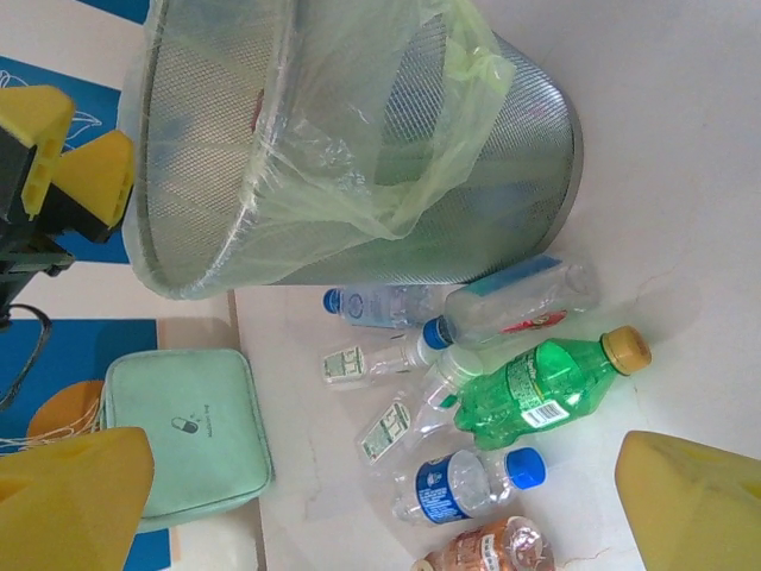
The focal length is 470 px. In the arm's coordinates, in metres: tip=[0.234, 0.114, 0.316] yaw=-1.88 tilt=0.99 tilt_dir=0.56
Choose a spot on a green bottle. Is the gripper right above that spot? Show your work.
Green bottle: at (555, 383)
Spot straight below the gripper: (754, 373)
Gap right in the image ≈ -0.101 m
Gap up in the image ≈ -0.010 m
Image right, in the arm's axes = (cos(yaw), sin(yaw)) = (cos(-1.88), sin(-1.88)) = (-0.304, -0.953)
Image up, in the arm's axes = (-sin(yaw), cos(yaw)) = (0.953, -0.304)
Move = gap right × image right + gap up × image up = -0.101 × (-0.304, -0.953) + (-0.010) × (0.953, -0.304) = (0.021, 0.099) m
Goal = tip + move = (0.234, 0.114) + (0.021, 0.099) = (0.255, 0.213) m
Distance to move = √(0.021² + 0.099²) = 0.101 m
Lined up (within 0.02 m)? 0.101 ≥ 0.02, so no
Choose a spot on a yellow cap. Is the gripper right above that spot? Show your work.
Yellow cap: at (627, 350)
Spot straight below the gripper: (754, 373)
Gap right in the image ≈ -0.058 m
Gap up in the image ≈ 0.013 m
Image right, in the arm's axes = (cos(yaw), sin(yaw)) = (cos(-1.88), sin(-1.88)) = (-0.304, -0.953)
Image up, in the arm's axes = (-sin(yaw), cos(yaw)) = (0.953, -0.304)
Move = gap right × image right + gap up × image up = -0.058 × (-0.304, -0.953) + 0.013 × (0.953, -0.304) = (0.030, 0.051) m
Goal = tip + move = (0.234, 0.114) + (0.030, 0.051) = (0.264, 0.165) m
Distance to move = √(0.030² + 0.051²) = 0.059 m
Lined up (within 0.02 m)? 0.059 ≥ 0.02, so no
